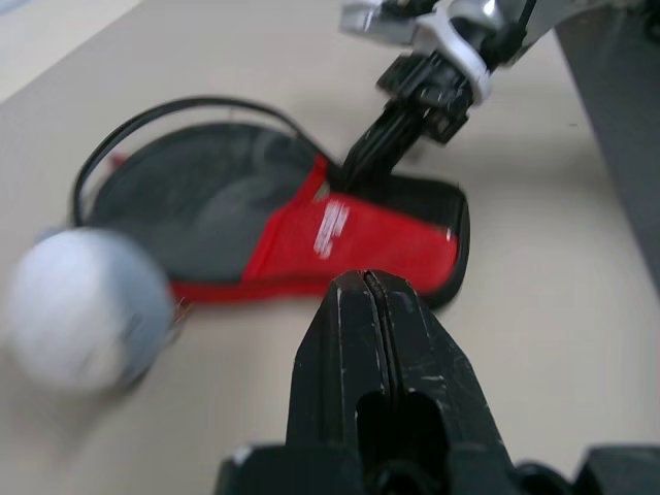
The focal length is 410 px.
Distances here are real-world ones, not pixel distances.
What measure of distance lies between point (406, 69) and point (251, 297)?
17.5 cm

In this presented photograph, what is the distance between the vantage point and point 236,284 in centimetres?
23.7

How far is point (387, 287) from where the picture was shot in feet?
0.268

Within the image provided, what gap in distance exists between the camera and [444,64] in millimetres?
252

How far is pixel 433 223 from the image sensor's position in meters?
0.257

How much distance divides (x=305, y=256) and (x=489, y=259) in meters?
0.117

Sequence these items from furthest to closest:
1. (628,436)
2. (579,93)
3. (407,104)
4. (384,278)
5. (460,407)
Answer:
(579,93)
(407,104)
(628,436)
(384,278)
(460,407)

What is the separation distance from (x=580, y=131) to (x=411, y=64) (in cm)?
16.9

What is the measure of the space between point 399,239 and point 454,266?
0.035 meters

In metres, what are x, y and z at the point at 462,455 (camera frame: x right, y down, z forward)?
(0.018, 0.028, 0.055)

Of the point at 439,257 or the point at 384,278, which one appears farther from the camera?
the point at 439,257

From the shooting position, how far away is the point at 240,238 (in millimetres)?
252

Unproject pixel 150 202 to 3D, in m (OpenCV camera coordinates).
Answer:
(-0.120, -0.030, 0.267)

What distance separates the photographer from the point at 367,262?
23.6 centimetres

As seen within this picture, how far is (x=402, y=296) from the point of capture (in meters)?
0.078

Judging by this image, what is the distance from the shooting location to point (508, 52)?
255 millimetres

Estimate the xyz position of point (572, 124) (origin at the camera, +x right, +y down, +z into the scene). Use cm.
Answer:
(20.3, -10.4, 33.8)

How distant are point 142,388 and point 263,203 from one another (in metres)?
0.131

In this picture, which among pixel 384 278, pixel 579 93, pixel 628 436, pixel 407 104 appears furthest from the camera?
pixel 579 93

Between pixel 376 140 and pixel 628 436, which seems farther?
pixel 376 140

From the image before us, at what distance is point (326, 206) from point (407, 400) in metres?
0.201

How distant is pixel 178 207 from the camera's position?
0.263 meters

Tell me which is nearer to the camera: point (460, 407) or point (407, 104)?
point (460, 407)
